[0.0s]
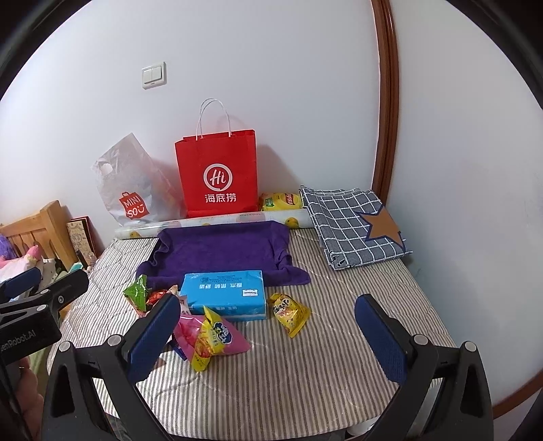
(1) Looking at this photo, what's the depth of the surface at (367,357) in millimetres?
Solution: 286
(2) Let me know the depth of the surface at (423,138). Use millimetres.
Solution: 450
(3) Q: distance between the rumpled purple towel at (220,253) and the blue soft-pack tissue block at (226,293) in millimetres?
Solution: 194
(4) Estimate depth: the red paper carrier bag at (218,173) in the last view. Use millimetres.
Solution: 562
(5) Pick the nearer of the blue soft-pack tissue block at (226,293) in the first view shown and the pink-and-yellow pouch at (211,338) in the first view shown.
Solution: pink-and-yellow pouch
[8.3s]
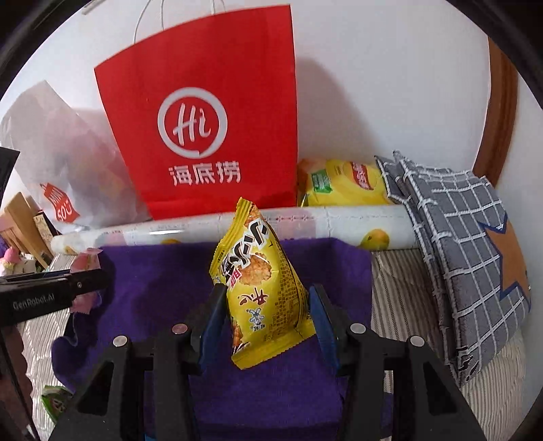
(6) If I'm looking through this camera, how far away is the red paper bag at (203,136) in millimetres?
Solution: 200
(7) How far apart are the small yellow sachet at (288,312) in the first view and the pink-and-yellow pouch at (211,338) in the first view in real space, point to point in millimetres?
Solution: 142
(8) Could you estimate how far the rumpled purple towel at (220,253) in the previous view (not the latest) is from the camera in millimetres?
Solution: 528
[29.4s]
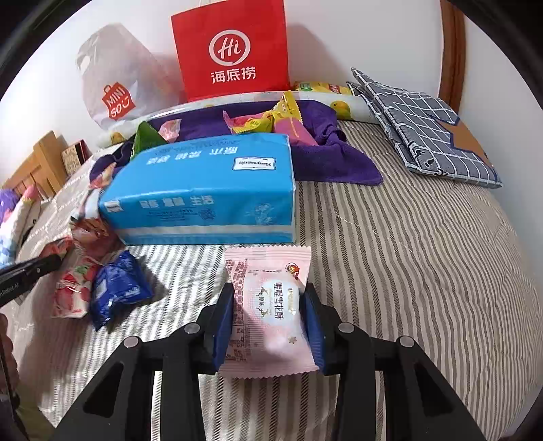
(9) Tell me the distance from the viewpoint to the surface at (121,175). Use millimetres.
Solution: 143
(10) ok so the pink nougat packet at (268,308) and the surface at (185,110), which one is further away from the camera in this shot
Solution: surface at (185,110)
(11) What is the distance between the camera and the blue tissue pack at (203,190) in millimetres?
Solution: 120
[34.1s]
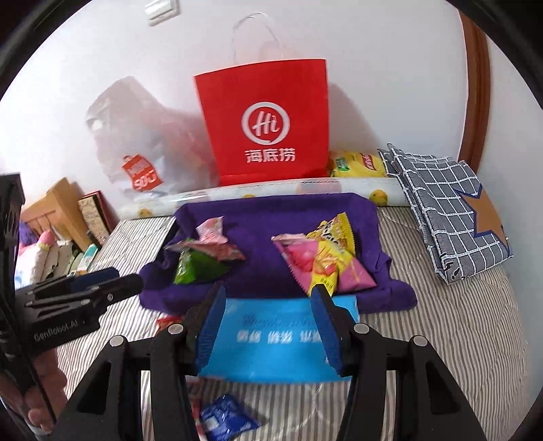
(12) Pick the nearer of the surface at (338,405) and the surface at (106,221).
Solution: surface at (338,405)
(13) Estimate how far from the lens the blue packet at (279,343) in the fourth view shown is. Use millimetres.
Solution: 168
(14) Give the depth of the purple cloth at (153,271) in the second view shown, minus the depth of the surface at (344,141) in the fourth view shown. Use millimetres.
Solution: -216
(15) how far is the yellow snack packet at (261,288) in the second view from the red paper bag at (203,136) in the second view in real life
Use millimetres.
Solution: 180
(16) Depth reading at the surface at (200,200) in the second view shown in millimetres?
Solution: 266
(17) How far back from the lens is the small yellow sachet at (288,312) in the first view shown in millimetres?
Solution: 348
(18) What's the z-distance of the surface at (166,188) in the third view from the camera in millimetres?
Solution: 123
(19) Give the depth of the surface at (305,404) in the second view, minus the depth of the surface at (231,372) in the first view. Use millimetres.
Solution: -147
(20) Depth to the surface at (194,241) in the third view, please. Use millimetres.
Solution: 161
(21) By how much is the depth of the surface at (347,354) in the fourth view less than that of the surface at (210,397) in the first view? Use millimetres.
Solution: 175
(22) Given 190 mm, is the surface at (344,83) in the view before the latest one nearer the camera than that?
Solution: no
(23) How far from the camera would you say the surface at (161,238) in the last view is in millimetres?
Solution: 387
